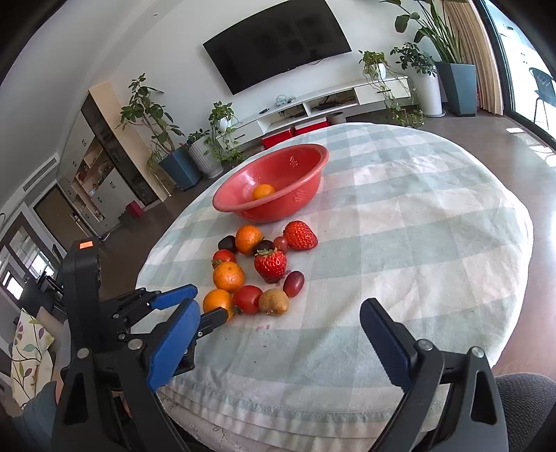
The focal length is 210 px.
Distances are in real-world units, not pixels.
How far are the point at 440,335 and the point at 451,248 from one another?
96 millimetres

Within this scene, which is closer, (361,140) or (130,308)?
(130,308)

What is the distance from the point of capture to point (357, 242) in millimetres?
237

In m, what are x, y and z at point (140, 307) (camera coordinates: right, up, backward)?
(-0.148, -0.070, -0.184)

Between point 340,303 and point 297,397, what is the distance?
9.6 cm

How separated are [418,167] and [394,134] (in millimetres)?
179

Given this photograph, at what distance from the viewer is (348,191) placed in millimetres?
314

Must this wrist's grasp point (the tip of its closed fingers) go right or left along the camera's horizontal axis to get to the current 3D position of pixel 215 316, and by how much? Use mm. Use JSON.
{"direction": "left", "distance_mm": 63}

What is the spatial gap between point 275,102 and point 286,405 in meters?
2.936

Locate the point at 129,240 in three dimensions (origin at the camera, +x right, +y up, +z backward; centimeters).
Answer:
(-227.3, 0.5, -266.9)

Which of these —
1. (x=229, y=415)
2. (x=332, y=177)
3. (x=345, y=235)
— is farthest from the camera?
(x=332, y=177)

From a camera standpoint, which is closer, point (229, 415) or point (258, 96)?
point (229, 415)

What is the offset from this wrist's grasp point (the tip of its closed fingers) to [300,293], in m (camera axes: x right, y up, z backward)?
(0.022, -0.018, -0.090)

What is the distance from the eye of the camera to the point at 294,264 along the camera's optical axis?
0.826 ft

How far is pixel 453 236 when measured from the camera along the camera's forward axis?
178 millimetres

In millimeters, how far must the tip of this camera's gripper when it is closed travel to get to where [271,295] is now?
74

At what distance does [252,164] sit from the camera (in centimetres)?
41.7

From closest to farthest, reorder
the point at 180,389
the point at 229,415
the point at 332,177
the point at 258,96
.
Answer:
the point at 229,415, the point at 180,389, the point at 332,177, the point at 258,96

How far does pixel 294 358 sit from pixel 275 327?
0.041 metres

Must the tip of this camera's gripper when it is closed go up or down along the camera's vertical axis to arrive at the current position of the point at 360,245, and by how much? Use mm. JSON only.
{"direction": "up", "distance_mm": 32}

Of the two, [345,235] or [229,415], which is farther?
[345,235]

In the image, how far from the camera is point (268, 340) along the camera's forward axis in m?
0.192

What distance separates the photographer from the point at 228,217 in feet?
1.361

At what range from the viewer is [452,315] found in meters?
0.129

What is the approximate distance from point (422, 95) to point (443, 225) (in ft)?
8.250

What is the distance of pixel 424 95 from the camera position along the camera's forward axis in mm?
1509

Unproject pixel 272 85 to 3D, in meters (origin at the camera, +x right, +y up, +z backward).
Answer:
(-0.080, 1.965, -2.180)
